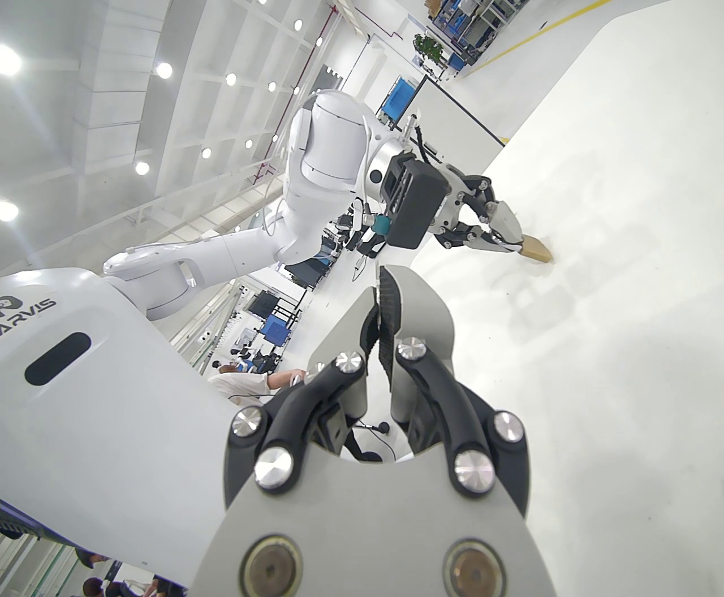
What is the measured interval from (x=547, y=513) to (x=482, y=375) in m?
0.14

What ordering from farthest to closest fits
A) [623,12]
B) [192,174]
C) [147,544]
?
[192,174], [623,12], [147,544]

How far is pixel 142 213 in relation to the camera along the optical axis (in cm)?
433.8

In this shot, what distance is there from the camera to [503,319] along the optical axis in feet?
1.02

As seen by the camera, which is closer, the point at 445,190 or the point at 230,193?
the point at 445,190

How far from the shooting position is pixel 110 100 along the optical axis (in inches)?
111.66

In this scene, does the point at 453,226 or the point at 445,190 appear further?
the point at 453,226

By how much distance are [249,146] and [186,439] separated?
22.838 ft

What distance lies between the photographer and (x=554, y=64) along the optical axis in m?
2.34

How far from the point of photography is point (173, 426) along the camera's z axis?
301mm

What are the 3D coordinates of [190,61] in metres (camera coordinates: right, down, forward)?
(-2.546, -3.185, 3.490)

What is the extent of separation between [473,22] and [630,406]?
6.72 metres

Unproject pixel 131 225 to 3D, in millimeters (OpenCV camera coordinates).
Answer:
(-4064, -1039, 4295)

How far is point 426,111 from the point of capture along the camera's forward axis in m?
2.06

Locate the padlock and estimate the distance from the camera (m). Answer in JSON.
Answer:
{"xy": [537, 249], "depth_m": 0.293}

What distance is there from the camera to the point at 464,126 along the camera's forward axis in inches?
81.69

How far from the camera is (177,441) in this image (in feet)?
0.97

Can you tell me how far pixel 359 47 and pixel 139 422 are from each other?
23.626 ft
